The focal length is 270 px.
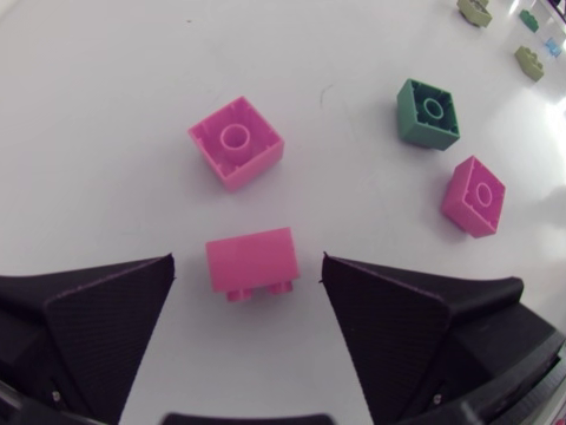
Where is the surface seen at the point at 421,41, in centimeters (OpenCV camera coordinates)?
(11.9, -13.3, 16.4)

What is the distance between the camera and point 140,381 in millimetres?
105

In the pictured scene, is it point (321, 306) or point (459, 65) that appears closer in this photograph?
point (321, 306)

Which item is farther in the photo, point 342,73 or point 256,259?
point 342,73

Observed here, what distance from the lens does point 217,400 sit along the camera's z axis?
107 millimetres

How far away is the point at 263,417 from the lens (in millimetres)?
106

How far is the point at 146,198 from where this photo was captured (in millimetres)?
126

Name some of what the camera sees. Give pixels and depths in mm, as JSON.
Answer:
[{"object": "end brick", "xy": [252, 262], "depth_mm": 92}]

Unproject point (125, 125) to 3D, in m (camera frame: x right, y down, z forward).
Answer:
(-0.094, -0.052, 0.134)

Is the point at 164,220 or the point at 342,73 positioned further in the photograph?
the point at 342,73

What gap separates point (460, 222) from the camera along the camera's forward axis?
0.412 ft

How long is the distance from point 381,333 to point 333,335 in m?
0.055

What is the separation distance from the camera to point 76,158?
0.420ft

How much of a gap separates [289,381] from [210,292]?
0.195ft

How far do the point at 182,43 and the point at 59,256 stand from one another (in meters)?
0.164

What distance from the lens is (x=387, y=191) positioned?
0.440ft

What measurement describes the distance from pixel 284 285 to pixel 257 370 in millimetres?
52

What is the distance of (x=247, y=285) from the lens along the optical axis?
9.1 cm
